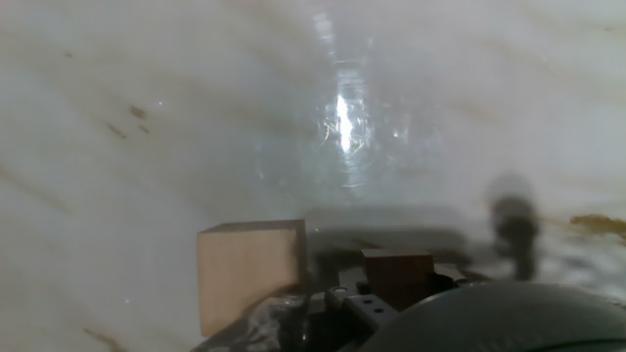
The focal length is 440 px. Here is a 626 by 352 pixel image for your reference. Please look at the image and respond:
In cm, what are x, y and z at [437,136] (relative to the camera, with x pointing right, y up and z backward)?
(6.9, 2.5, -25.8)

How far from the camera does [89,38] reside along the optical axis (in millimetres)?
267

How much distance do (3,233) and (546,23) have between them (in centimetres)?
34.4

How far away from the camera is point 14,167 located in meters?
0.267

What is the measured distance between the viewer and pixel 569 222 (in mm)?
254

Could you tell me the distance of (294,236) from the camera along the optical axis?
213 millimetres

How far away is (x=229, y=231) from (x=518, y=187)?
165 millimetres

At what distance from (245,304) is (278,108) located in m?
0.114

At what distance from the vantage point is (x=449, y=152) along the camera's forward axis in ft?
0.844

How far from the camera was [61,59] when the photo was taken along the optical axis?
0.267 metres

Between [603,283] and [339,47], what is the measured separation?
203 millimetres

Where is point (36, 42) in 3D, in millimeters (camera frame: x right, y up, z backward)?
(-171, 83, -268)

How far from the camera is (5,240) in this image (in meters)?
0.267

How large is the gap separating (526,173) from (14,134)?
0.304 meters

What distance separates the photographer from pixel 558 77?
10.07 inches

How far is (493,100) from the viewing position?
0.843ft

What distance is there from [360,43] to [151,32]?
12.5cm

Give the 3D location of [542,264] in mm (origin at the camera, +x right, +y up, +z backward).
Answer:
(127, -49, -254)
